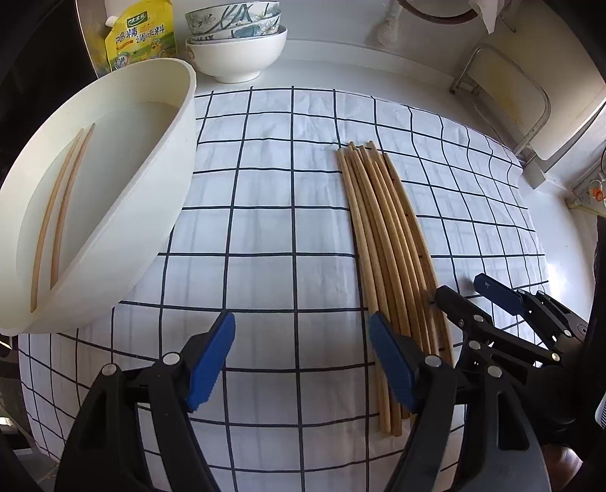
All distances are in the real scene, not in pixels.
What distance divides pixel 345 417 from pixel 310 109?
281 millimetres

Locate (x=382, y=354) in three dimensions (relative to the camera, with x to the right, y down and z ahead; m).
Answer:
(0.037, 0.047, 0.097)

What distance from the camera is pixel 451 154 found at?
0.233m

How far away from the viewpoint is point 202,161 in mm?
187

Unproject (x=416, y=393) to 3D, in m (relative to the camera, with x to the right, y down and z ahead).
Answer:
(0.040, 0.049, 0.064)

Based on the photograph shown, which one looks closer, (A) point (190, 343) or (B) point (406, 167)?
(A) point (190, 343)

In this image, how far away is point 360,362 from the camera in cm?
14.0

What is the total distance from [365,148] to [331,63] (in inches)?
9.57

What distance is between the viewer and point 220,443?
0.354 ft

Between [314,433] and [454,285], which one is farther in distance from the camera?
[454,285]

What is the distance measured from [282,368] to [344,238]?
0.101m

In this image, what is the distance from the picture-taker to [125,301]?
0.442ft

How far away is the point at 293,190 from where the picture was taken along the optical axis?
18.3 cm

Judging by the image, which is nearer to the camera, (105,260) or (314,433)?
(105,260)

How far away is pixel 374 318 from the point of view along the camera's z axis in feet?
0.369

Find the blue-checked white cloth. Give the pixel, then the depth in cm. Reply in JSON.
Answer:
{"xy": [265, 227], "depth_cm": 16.8}

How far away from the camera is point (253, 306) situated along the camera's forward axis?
14.6 centimetres

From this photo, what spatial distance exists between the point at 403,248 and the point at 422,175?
0.098 m
